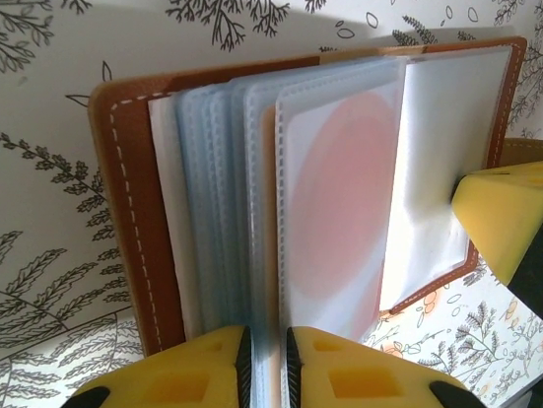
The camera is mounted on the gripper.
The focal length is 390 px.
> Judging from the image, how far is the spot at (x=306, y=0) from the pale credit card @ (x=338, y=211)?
2.1 in
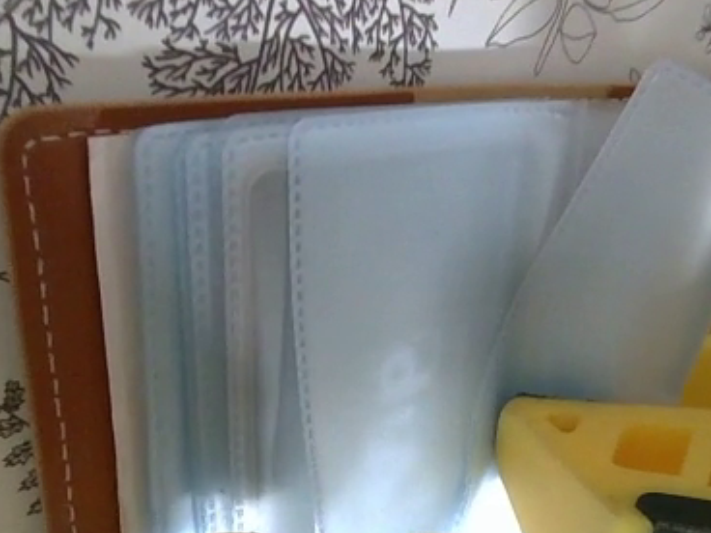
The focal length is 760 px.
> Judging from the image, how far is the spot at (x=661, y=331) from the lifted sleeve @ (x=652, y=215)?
0.7 in
